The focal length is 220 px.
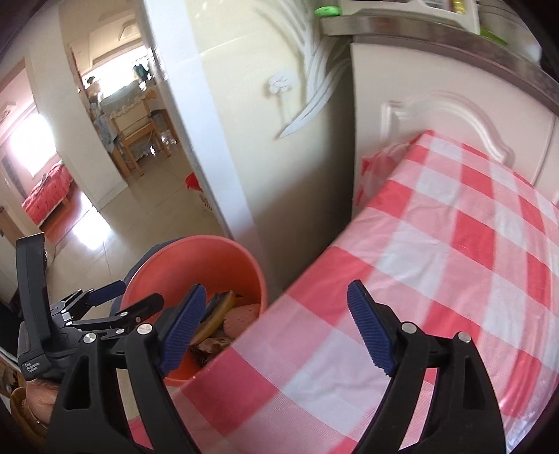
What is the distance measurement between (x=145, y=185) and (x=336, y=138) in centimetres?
178.4

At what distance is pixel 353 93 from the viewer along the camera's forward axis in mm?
482

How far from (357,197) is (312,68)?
312 millimetres

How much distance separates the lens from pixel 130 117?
1.437 m

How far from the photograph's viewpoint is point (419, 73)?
8.93 inches

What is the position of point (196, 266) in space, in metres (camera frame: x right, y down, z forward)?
(-0.135, 0.064, 0.339)

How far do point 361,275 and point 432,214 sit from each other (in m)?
0.103

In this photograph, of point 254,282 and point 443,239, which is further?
point 254,282

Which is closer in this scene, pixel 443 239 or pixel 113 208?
pixel 443 239

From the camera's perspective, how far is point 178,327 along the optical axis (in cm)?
7.7

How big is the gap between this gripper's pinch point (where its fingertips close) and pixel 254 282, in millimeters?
172

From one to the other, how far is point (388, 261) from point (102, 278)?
1534mm

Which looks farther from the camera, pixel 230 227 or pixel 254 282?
pixel 230 227

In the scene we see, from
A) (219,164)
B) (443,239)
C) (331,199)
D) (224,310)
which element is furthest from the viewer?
(331,199)

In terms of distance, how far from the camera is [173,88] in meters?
0.190

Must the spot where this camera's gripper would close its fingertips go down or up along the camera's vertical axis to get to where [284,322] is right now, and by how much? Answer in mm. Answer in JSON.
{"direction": "down", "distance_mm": 30}

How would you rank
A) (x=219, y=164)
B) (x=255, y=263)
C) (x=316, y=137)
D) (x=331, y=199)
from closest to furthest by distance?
(x=255, y=263), (x=219, y=164), (x=316, y=137), (x=331, y=199)

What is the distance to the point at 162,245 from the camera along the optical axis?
35.1cm

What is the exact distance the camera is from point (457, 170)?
0.204m

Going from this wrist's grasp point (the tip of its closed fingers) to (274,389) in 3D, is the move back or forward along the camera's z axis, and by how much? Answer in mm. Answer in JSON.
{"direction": "back", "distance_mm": 19}

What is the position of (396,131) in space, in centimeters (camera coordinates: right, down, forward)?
(23.3, -19.0, 34.1)

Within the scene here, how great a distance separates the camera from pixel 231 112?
297 millimetres

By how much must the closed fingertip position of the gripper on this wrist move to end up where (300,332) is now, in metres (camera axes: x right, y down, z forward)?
(0.015, 0.035, 0.005)

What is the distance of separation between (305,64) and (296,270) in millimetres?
607

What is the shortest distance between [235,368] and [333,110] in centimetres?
54.6

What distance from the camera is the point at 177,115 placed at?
0.217 m

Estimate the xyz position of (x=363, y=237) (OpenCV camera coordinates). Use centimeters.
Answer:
(7.4, 0.8, 17.4)
